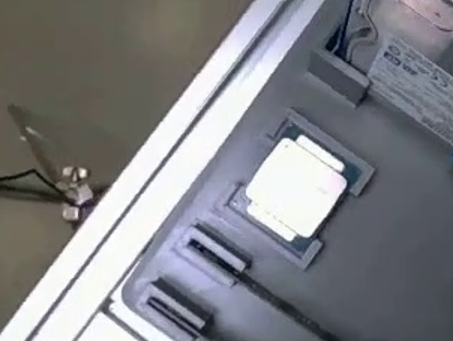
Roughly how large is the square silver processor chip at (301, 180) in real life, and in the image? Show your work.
True span ≈ 4.9 cm
Edges: (268, 227), (324, 149)
Apparent span = sqrt((324 - 268)^2 + (227 - 149)^2) = 96 px
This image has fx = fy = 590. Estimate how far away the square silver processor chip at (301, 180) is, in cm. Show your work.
Distance from the camera = focal length * true span / apparent span = 590 * 4.9 / 96 = 30.1 cm
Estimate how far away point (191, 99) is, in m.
0.33
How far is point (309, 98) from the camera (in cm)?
31.5
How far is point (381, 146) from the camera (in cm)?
31.3
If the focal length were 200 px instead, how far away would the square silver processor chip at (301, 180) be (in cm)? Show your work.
Distance from the camera = focal length * true span / apparent span = 200 * 4.9 / 96 = 10.2 cm
